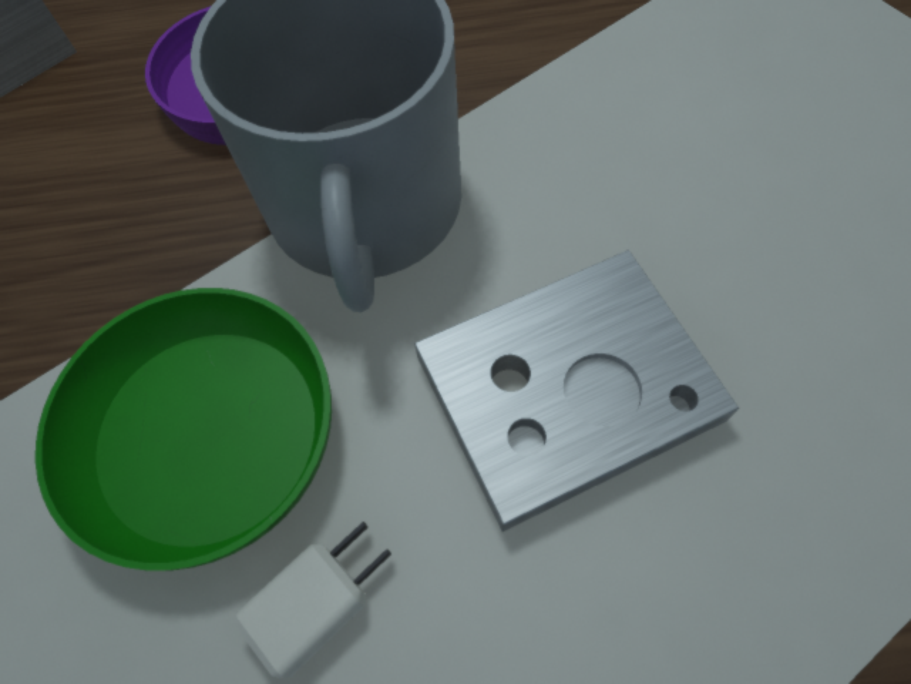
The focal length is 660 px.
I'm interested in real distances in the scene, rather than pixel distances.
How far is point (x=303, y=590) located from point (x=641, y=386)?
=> 138 mm.
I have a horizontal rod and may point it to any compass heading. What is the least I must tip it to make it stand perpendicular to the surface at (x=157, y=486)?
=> 90 degrees.
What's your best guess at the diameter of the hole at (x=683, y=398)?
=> 10 mm.
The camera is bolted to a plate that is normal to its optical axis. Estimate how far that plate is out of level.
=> 25 degrees.
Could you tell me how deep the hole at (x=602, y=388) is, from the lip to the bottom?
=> 4 mm.
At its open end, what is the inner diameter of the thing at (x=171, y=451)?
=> 101 mm.
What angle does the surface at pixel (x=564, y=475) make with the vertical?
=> 90 degrees.
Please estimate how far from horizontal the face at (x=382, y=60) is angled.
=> 90 degrees.
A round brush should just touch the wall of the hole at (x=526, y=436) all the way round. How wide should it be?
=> 14 mm.
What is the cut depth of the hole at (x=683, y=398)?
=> 12 mm.
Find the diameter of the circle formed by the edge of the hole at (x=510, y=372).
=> 15 mm.
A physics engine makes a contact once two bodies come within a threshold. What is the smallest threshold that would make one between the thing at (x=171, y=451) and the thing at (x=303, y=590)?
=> 13 mm.
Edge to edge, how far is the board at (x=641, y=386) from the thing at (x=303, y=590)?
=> 39 mm.
